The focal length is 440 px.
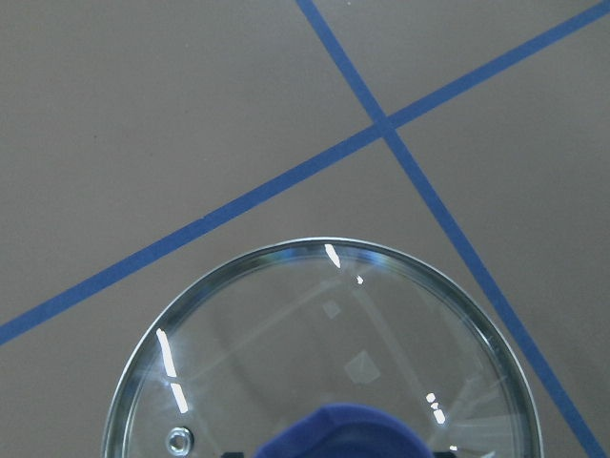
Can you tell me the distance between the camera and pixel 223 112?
0.287 m

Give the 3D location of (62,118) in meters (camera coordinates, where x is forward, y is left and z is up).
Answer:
(0.277, 0.152, 0.070)

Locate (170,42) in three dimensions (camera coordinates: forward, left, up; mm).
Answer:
(292, 89, 124)

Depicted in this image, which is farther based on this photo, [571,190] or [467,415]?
[571,190]

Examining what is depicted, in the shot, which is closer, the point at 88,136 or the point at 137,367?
the point at 137,367

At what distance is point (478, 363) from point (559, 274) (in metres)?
0.119

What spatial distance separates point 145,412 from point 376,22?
0.913 ft

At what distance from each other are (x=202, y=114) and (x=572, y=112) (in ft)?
0.832

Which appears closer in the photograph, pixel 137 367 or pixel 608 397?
pixel 137 367

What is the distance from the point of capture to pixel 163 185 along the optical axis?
0.275m

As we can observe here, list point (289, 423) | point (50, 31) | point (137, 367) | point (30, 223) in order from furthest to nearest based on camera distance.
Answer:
point (50, 31) > point (30, 223) > point (289, 423) > point (137, 367)

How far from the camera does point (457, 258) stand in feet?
0.927

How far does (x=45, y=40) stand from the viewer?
11.23 inches

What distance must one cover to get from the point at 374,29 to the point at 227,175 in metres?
0.145

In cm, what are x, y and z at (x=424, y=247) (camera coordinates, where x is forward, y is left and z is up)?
(28.2, -7.6, -1.1)

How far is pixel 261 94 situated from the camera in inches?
11.45

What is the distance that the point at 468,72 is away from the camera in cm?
30.6

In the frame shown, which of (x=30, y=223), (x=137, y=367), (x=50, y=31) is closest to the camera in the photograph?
(x=137, y=367)

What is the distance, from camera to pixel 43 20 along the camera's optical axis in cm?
28.8

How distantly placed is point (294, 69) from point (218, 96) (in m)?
0.054

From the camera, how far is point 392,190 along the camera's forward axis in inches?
11.29

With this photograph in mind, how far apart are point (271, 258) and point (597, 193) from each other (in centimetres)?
23.2

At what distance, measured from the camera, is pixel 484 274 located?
282 mm
